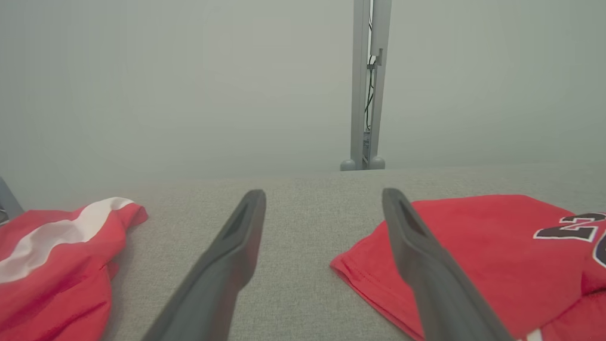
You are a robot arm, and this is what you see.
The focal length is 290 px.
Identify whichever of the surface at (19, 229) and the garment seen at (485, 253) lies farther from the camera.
the surface at (19, 229)

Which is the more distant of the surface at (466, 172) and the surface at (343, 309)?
the surface at (466, 172)

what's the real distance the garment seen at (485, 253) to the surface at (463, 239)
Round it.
2 cm

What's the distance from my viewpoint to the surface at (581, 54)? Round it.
58 cm

